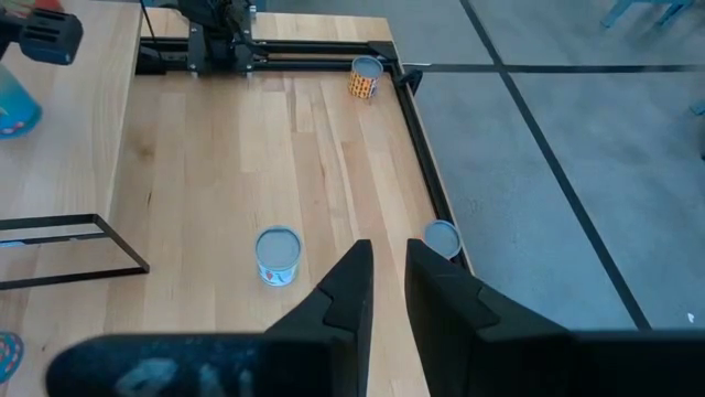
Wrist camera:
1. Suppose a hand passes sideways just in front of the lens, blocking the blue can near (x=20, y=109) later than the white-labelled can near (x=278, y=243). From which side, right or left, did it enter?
right
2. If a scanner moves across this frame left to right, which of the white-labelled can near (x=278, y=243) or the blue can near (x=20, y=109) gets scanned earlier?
the blue can
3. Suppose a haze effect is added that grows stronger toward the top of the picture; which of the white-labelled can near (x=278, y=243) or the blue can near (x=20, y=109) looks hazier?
the blue can
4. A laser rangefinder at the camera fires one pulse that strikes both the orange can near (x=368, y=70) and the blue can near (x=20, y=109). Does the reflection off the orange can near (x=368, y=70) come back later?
yes
